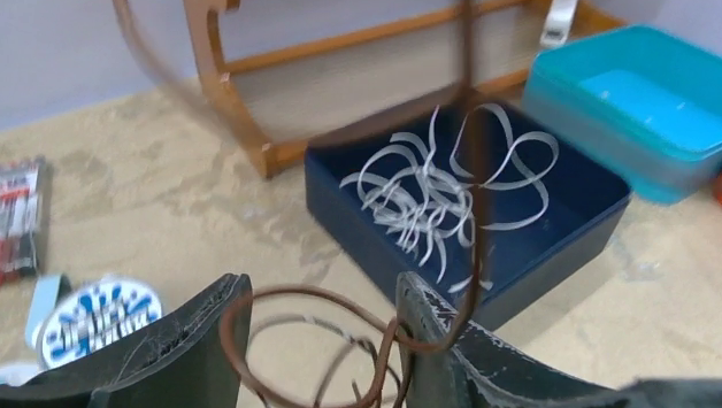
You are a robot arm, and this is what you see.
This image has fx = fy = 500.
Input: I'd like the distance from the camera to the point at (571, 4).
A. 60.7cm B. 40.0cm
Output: A. 60.7cm
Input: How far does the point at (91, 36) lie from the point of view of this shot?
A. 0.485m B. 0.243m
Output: A. 0.485m
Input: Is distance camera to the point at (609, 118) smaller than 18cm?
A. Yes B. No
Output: B. No
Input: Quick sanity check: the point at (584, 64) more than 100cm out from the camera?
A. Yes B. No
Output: B. No
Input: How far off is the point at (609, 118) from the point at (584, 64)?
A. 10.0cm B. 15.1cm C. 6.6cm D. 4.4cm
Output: B. 15.1cm
